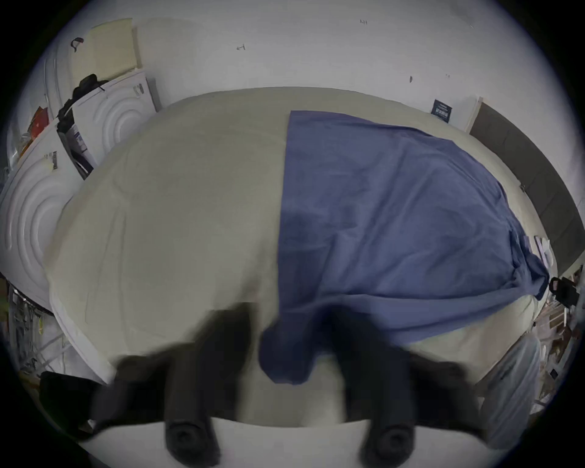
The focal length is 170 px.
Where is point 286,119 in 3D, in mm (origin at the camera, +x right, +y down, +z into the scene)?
(-14, -257, 333)

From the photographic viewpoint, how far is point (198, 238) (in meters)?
0.169

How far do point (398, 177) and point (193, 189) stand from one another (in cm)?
29.7

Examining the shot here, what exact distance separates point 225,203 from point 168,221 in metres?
0.080

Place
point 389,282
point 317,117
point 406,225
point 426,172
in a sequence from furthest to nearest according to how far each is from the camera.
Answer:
point 317,117 → point 426,172 → point 406,225 → point 389,282

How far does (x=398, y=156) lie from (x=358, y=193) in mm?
155

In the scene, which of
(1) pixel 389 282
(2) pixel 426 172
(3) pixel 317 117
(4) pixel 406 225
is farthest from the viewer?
(3) pixel 317 117

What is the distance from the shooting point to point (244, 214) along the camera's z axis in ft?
0.603

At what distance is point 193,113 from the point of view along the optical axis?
0.444 metres

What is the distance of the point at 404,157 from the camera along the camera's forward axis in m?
0.256

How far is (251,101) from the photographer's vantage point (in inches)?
18.37

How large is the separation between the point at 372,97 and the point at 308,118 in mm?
649

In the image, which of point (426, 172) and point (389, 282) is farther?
point (426, 172)

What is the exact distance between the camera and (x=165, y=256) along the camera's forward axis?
6.24 inches

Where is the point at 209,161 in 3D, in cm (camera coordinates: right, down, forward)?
(-13.5, -11.8, 24.3)

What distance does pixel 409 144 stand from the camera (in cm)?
29.6

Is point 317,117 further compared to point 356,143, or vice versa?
point 317,117

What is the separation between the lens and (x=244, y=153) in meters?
0.250

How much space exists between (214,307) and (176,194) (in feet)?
0.557

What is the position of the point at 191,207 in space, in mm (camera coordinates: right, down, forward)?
(-127, -34, 192)

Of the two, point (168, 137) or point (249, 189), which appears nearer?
point (249, 189)

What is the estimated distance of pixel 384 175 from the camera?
22.1 centimetres

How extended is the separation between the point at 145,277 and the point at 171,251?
48 millimetres
